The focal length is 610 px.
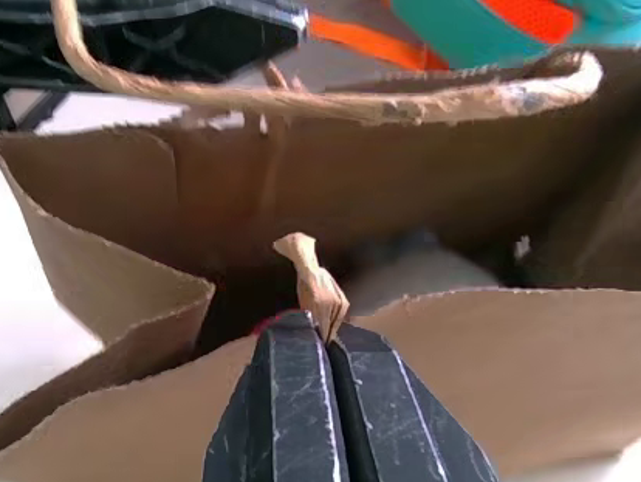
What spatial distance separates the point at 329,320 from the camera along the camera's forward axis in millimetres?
87

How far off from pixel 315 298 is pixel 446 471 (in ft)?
0.112

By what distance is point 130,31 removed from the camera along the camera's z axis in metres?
0.142

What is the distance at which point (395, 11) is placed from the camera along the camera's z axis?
0.410m

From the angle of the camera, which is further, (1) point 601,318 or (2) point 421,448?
(1) point 601,318

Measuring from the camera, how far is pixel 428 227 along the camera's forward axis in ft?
0.820

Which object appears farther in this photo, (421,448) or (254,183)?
(254,183)

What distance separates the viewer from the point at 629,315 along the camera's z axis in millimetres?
138

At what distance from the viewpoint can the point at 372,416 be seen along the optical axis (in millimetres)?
67

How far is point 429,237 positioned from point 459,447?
0.647 feet

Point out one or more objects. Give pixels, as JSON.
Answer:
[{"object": "ball plush toy", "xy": [418, 267]}]

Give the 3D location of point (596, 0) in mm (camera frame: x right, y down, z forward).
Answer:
(153, -133, 356)

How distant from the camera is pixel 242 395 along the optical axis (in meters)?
0.072

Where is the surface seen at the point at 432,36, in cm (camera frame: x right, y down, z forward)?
(7.0, -12.7, 39.2)

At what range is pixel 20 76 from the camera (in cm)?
14.8

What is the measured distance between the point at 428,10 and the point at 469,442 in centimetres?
36.4
